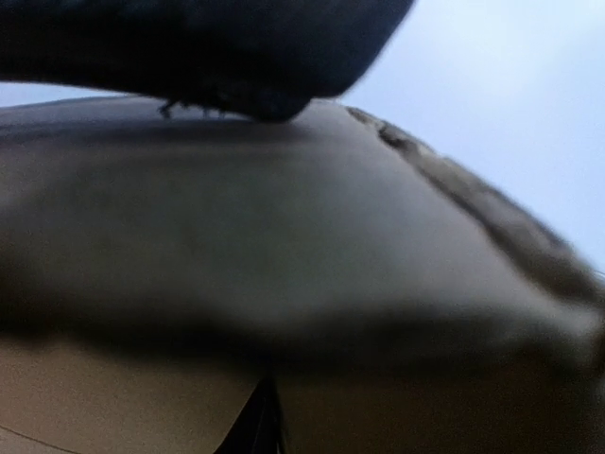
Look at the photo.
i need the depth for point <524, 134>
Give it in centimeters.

Around 38.8 centimeters.

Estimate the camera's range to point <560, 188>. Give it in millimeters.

Depth: 380 millimeters.

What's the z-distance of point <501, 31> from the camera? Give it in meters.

Looks like 0.351 meters.

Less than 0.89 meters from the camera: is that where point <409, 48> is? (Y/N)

Y

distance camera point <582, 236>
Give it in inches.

14.8 inches.

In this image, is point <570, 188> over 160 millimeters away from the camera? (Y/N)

Y

